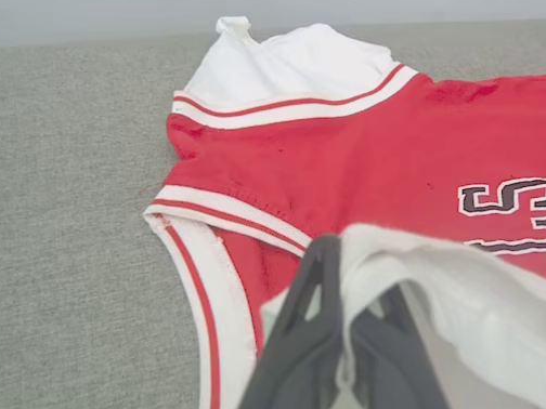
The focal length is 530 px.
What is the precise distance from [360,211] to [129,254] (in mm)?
115

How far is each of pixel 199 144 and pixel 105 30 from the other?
1.149 feet

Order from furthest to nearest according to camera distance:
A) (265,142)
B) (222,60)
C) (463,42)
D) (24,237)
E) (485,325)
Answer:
(463,42) > (222,60) > (265,142) > (24,237) > (485,325)

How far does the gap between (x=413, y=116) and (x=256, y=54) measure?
0.12m

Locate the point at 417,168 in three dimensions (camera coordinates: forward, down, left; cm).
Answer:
(30.3, -2.2, -8.6)

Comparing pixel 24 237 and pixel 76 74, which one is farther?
pixel 76 74

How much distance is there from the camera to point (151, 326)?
23.5 centimetres

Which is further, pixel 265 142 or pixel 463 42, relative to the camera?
pixel 463 42

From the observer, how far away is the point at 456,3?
0.65m

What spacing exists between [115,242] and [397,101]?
193 millimetres

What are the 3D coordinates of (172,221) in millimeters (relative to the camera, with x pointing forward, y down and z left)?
(270, 8, 47)

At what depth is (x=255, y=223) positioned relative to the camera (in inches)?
10.35

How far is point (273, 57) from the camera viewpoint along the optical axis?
36.6 cm

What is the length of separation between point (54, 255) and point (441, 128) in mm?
231

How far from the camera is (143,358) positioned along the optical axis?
22.6 centimetres

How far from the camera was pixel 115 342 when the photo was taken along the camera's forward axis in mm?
230

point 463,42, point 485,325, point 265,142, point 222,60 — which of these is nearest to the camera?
point 485,325

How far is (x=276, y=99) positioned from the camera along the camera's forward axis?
32.6 cm

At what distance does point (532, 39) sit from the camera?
43.7 centimetres

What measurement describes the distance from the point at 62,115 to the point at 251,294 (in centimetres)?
17.5

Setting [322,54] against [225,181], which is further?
[322,54]

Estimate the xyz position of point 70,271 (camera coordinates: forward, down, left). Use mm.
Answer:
(254, 30, 89)

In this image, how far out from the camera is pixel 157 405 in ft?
0.70
